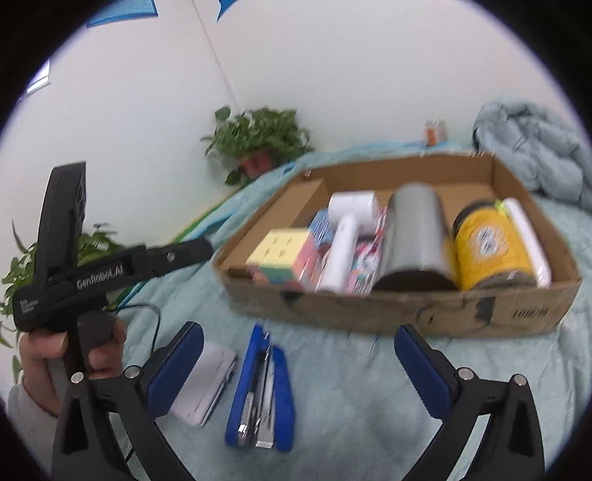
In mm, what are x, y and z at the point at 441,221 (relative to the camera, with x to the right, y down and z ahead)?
(146, -34, 199)

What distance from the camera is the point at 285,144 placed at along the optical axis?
2.907 feet

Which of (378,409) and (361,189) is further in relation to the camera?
(361,189)

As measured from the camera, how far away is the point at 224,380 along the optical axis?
21.5 cm

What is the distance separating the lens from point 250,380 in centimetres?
17.5

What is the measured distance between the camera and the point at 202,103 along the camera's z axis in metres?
0.776

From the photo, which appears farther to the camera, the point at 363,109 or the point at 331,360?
the point at 363,109

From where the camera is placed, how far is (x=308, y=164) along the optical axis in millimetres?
795

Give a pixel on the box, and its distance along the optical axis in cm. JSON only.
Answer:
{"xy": [407, 307], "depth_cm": 16.8}

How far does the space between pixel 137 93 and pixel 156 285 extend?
73.8cm

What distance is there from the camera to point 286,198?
0.422 metres

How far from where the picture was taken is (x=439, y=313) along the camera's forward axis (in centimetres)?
15.8

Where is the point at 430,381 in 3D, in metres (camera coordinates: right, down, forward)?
(0.049, 0.048, 0.065)

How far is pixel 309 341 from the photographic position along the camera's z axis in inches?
9.21

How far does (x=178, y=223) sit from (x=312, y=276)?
29.94 inches

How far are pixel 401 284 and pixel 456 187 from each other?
1.117 feet

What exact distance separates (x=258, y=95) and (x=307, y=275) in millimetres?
1027
